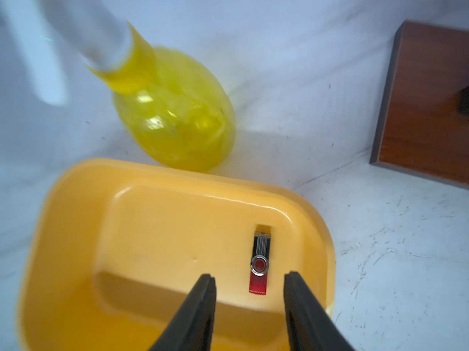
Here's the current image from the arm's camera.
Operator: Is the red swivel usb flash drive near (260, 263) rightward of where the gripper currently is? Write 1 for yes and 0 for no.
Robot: 1
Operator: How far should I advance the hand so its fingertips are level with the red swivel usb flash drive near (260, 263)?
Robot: 75 mm
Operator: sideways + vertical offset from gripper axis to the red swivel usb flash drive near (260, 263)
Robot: right: 11 mm; down: 75 mm
